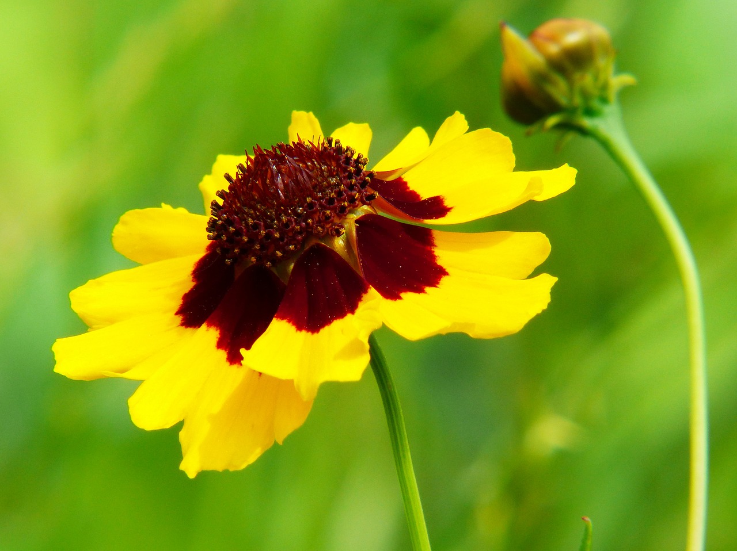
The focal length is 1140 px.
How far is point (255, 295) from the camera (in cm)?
6.1
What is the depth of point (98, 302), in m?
0.062
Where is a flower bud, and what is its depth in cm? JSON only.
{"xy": [558, 69], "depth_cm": 7.5}
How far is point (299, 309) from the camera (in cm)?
5.7
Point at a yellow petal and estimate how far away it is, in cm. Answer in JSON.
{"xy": [474, 180], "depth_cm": 6.2}
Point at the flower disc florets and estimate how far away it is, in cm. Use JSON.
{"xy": [288, 199], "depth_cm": 6.2}
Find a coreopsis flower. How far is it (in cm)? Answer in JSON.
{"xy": [307, 278], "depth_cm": 5.9}
